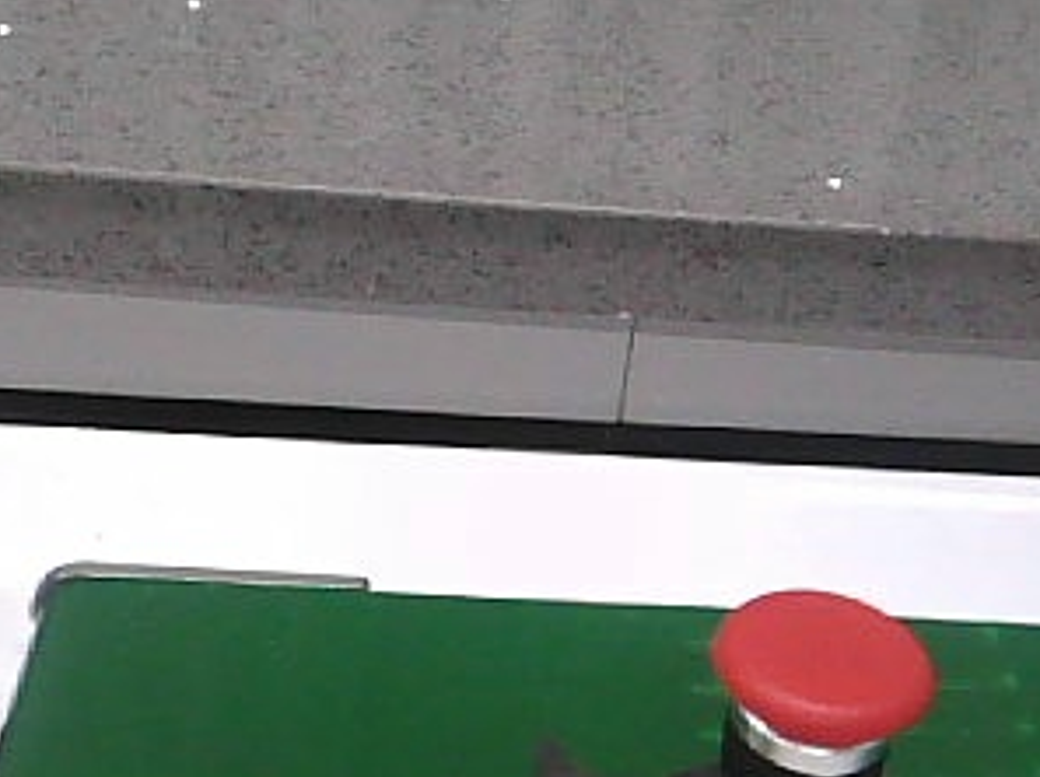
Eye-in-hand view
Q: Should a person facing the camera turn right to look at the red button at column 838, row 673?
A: no
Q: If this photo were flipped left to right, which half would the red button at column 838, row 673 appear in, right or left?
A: left
